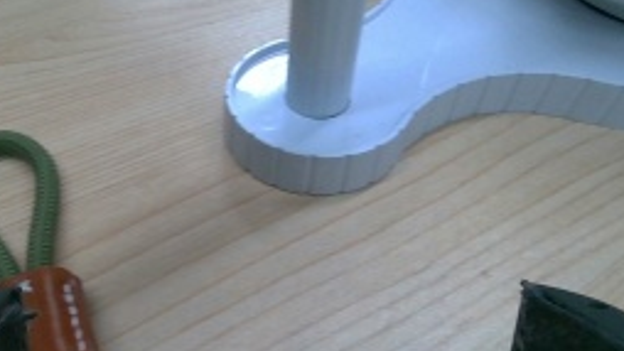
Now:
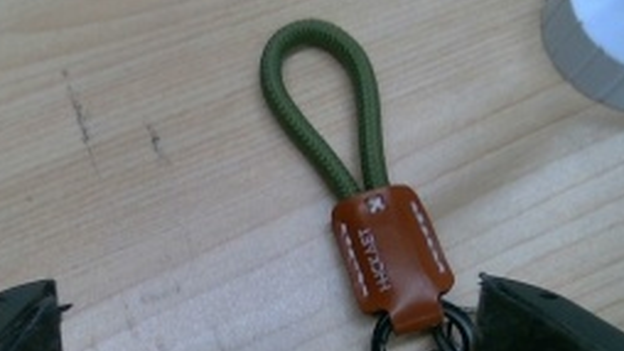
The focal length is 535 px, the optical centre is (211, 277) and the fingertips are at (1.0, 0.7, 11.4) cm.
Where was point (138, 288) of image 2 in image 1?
out of view
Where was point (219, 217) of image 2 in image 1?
out of view
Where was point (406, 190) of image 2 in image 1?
[61, 271]
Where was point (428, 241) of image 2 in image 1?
[73, 320]
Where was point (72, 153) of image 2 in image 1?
out of view
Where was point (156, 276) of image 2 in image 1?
out of view
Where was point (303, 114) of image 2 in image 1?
out of view
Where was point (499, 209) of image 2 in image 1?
[177, 291]
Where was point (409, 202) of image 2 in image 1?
[61, 283]
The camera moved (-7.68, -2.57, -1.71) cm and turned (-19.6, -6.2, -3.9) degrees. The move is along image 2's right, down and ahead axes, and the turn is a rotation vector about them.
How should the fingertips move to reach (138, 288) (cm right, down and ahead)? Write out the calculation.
In image 1: out of view, so can't triangulate
Estimated depth ≈ 16.3 cm
Right of the camera = (x - centre x) * depth / focal length = (138 - 211) * 16.3 / 535 = -2.2 cm
Down from the camera = (y - centre y) * depth / focal length = (288 - 277) * 16.3 / 535 = 0.3 cm
Offset = (right, down, depth) - fingertips = (-2.2, 0.3, 16.3) - (1.0, 0.7, 11.4) = (-3.2, -0.4, 4.9) cm
Would closing now pinch that exact spot? no
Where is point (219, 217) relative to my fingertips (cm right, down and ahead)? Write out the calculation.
In image 1: out of view, so can't triangulate
Estimated depth ≈ 16.5 cm
Right of the camera = (x - centre x) * depth / focal length = (219 - 211) * 16.5 / 535 = 0.2 cm
Down from the camera = (y - centre y) * depth / focal length = (217 - 277) * 16.5 / 535 = -1.9 cm
Offset = (right, down, depth) - fingertips = (0.2, -1.9, 16.5) - (1.0, 0.7, 11.4) = (-0.8, -2.6, 5.1) cm
Would closing now pinch that exact spot? no
